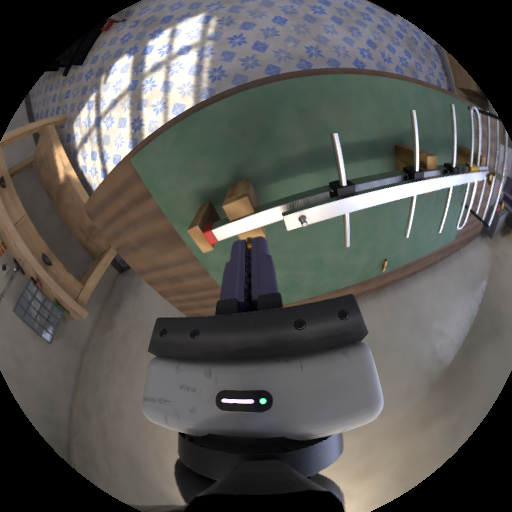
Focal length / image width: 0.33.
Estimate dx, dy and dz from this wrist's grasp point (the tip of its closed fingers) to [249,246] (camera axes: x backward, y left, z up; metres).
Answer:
(0.013, 0.003, 0.008)

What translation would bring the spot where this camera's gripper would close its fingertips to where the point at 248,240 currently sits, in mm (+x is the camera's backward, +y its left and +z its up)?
(12, 4, 12)

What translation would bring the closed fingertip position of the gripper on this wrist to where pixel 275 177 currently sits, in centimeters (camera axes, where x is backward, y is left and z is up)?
(-9.2, -3.0, 11.4)

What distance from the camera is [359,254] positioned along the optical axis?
32.8 cm

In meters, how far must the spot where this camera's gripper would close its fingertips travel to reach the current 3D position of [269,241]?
0.174

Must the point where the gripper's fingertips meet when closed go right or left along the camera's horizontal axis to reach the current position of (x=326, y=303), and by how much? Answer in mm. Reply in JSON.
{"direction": "right", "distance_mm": 30}

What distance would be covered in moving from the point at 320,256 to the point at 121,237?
1.432 feet

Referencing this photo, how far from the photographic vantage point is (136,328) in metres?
0.759

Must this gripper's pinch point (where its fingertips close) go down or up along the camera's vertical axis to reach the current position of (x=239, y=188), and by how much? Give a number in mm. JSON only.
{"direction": "up", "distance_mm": 85}

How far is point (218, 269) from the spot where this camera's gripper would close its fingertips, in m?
0.230

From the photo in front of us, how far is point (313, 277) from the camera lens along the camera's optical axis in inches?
14.65

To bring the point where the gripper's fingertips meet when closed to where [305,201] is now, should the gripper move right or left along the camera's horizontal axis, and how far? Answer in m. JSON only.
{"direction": "right", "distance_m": 0.054}

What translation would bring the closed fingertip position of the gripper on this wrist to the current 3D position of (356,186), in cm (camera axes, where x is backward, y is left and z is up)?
(-2.2, -11.3, 7.8)

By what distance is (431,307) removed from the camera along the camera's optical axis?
319 mm

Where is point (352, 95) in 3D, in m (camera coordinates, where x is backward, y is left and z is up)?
(-0.129, -0.134, 0.222)

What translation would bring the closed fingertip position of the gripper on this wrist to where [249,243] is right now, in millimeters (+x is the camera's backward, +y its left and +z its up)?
(14, 3, 10)

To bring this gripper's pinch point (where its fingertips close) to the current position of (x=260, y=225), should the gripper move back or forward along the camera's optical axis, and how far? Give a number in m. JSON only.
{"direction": "forward", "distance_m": 0.057}

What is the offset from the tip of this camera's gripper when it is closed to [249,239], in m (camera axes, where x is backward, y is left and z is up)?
(0.012, 0.003, 0.013)
